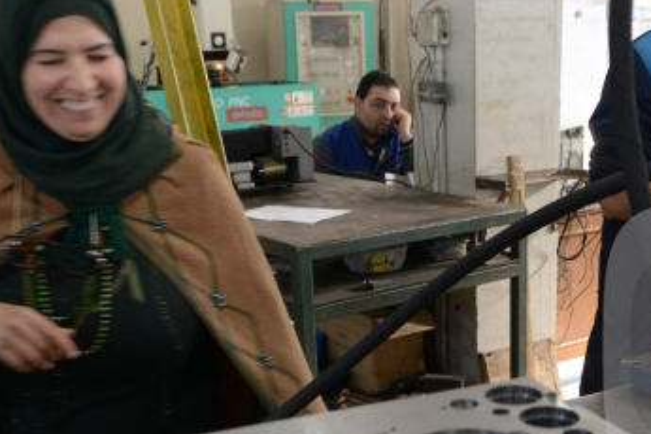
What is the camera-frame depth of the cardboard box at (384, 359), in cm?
272.7
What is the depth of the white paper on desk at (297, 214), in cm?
226.4
